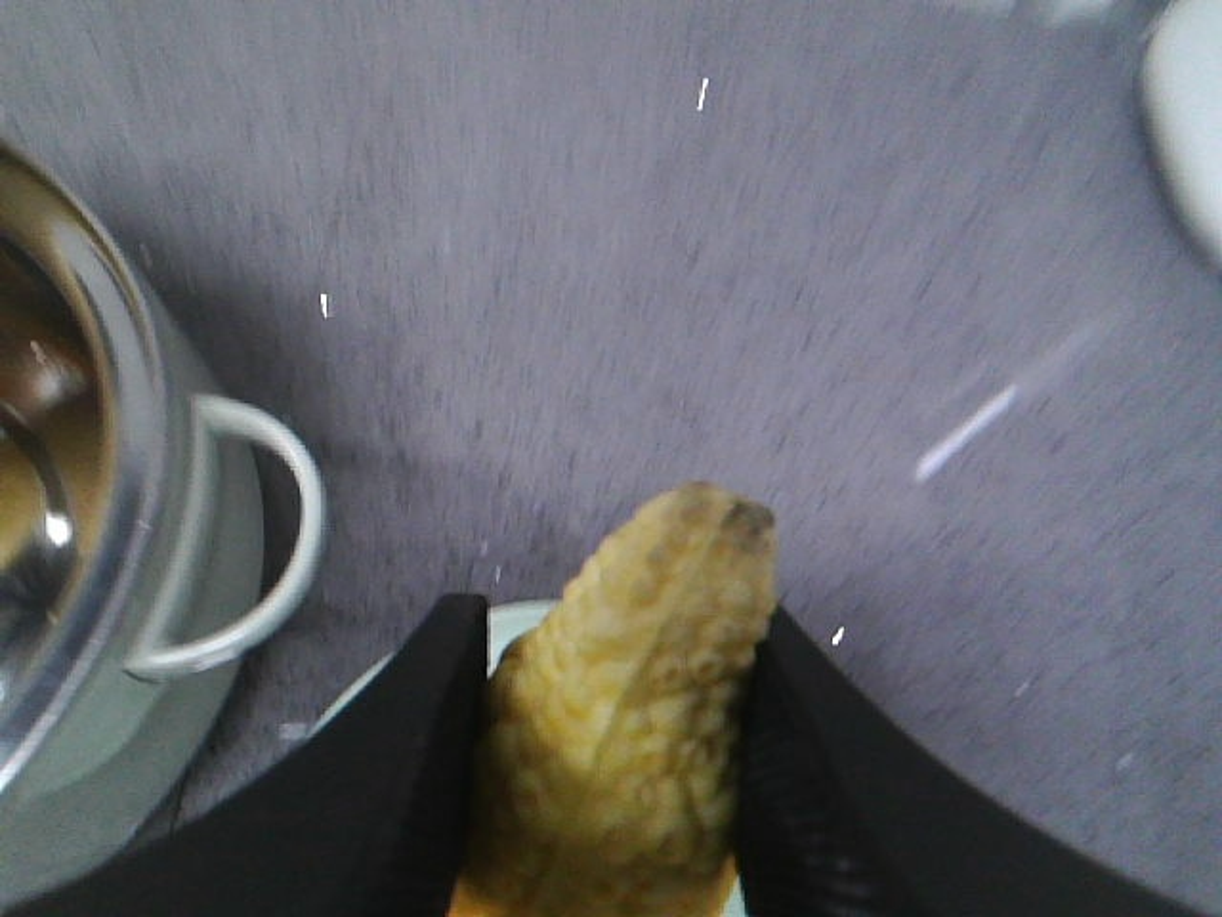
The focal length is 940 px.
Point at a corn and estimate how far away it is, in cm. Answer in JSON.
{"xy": [604, 801], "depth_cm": 8.8}
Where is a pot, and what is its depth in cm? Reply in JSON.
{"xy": [134, 610], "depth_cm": 21.9}
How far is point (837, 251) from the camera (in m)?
0.435
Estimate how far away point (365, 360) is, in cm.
37.9
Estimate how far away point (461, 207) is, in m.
0.413
